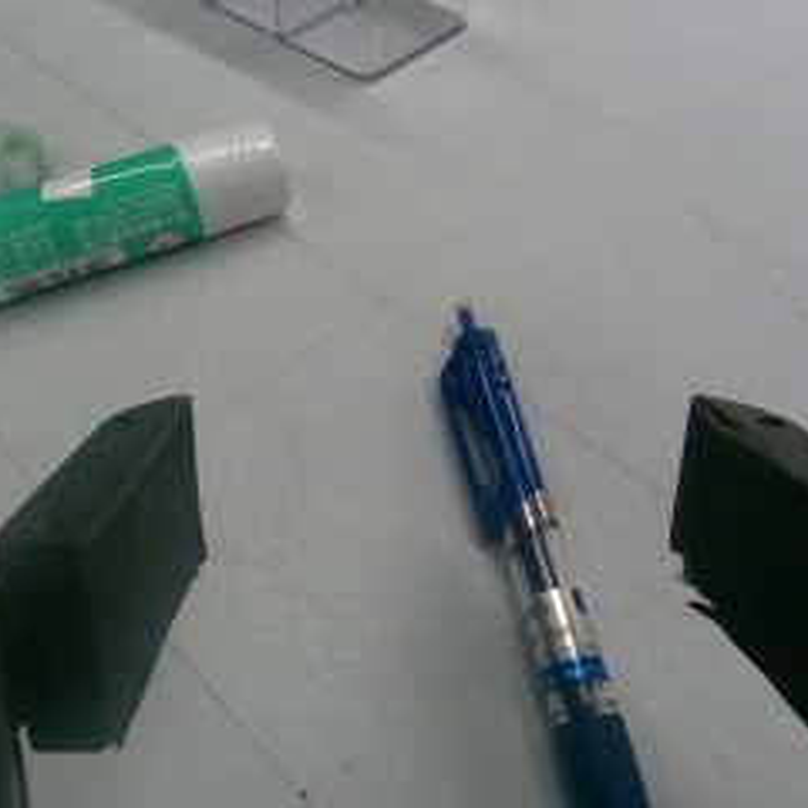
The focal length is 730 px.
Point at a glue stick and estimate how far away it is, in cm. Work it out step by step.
Position in the image: (5, 247)
Edges: (76, 172), (106, 268)
Span in the image = sqrt((106 - 76)^2 + (268 - 172)^2) = 101 px
Actual span ≈ 2.4 cm
Distance = focal length * actual span / span in the image = 730 * 2.4 / 101 = 17.3 cm
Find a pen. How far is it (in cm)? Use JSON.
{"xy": [594, 749], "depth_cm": 11.8}
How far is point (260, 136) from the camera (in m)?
0.19
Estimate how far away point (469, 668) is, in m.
0.14
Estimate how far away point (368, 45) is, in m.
0.26
